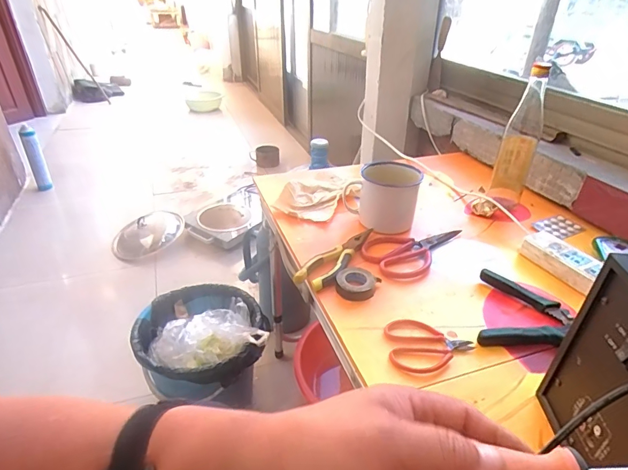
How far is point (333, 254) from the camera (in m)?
0.633
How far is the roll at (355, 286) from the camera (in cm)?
57.9
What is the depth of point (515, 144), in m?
0.741
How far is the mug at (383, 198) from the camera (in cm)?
72.8
